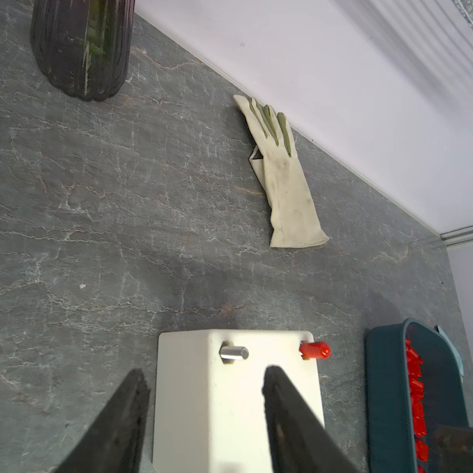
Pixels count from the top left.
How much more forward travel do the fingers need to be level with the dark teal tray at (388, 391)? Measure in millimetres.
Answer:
~176 millimetres.
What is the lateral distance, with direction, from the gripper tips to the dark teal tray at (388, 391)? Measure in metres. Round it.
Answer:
0.26 metres to the right.
